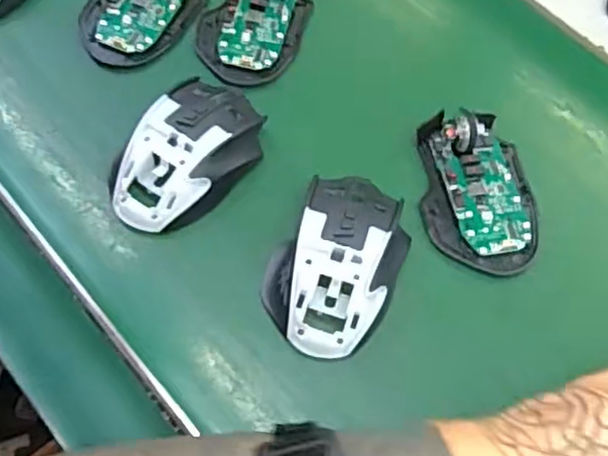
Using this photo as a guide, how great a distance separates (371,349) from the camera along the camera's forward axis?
0.416m

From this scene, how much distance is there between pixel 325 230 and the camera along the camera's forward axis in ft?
1.309

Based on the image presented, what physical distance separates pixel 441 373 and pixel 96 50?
12.74 inches

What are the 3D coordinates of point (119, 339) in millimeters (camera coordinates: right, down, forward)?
(-108, 65, 395)

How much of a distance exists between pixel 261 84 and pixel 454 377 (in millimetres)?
237

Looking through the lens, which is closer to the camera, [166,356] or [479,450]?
[479,450]

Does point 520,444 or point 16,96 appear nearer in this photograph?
point 520,444

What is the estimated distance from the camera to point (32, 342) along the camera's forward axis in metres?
0.376

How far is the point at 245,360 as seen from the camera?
1.313 ft

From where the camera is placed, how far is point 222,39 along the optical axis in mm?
498

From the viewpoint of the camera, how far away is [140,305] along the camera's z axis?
409 mm

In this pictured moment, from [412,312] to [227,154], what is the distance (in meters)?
0.153

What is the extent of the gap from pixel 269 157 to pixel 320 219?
76 mm

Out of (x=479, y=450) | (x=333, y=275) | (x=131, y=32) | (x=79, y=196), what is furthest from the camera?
(x=131, y=32)

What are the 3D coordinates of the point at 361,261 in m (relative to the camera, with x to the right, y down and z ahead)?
(0.033, 0.019, 0.394)

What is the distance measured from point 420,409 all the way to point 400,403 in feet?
0.044

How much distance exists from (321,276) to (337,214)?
39mm

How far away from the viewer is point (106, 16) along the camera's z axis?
1.636 ft

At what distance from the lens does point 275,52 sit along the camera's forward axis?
498mm

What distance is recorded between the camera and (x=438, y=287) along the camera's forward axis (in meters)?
0.428

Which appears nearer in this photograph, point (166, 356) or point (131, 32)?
point (166, 356)

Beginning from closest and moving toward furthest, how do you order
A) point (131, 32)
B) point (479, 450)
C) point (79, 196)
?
point (479, 450) → point (79, 196) → point (131, 32)

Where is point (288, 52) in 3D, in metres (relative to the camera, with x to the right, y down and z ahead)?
(-0.012, -0.129, 0.504)
